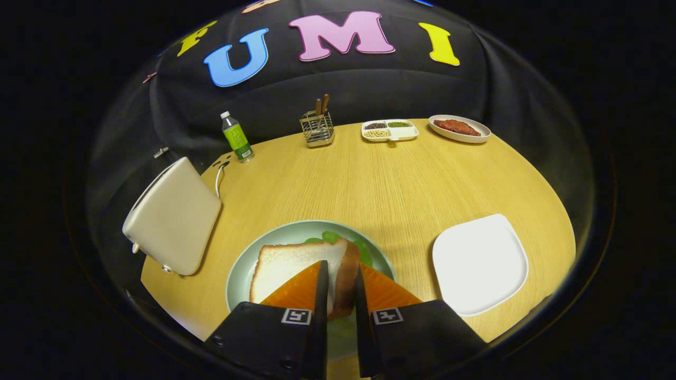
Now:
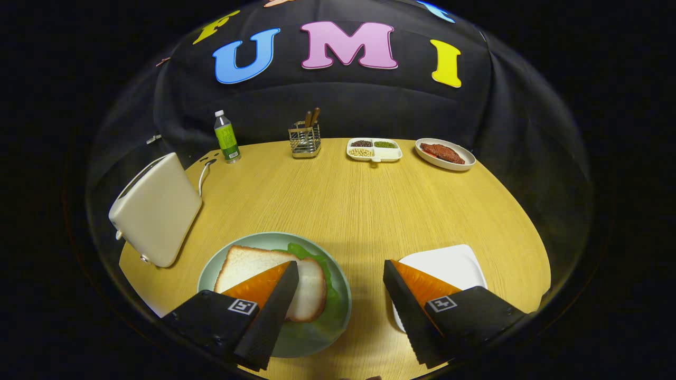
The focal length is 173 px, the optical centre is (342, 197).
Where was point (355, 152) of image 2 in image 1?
[370, 134]
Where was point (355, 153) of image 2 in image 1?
[371, 135]
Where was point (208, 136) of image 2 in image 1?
[217, 140]
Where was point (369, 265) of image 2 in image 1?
[408, 242]
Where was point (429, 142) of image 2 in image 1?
[442, 118]
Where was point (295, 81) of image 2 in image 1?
[296, 74]
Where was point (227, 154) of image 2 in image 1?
[240, 154]
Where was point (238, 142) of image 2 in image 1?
[250, 141]
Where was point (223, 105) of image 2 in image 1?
[227, 108]
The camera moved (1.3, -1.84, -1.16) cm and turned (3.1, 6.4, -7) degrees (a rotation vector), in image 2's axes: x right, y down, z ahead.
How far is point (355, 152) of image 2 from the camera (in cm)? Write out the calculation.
Same point in image 1: (370, 134)
Lens distortion: too large to triangulate
Depth by eye ≈ 44.9 cm
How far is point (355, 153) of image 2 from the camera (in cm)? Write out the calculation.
Same point in image 1: (371, 135)
Lens distortion: too large to triangulate
Depth by eye ≈ 44.2 cm
